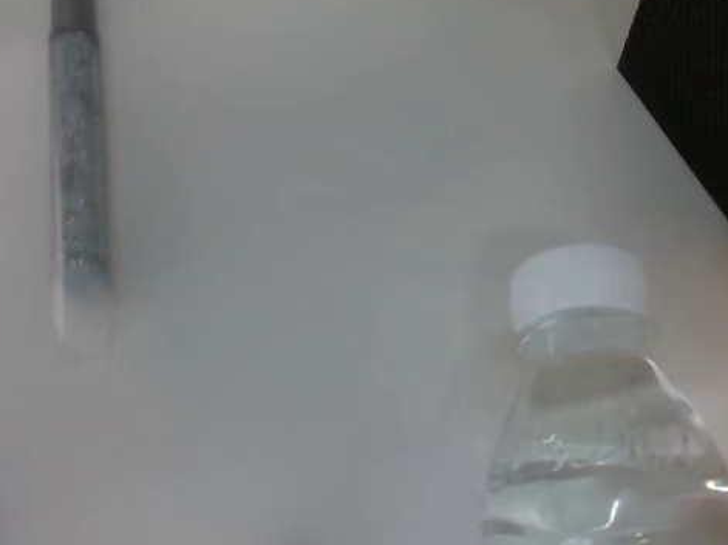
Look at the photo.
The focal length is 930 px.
Input: What's the 3D distance point column 118, row 374 to point column 102, row 352?
Output: 0.007 meters
Input: how about point column 696, row 371, is it farther than 0.1 meters from the camera
(yes/no)
Output: Yes
Input: I want to know how far point column 657, row 88 is from the camera.
Output: 0.265 meters
